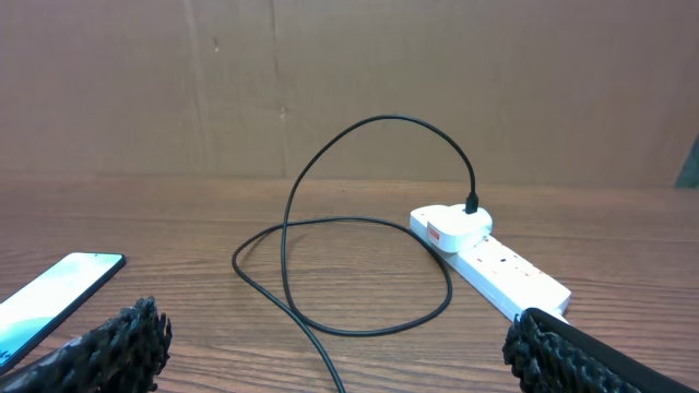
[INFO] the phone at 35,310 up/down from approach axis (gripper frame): Down by 17.3 cm.
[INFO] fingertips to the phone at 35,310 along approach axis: 19.0 cm.
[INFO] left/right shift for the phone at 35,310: Left by 30.4 cm.
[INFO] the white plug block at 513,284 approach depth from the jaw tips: 20.1 cm.
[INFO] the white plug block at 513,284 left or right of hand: Right.
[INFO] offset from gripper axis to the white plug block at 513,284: Right by 15.9 cm, down by 14.7 cm.
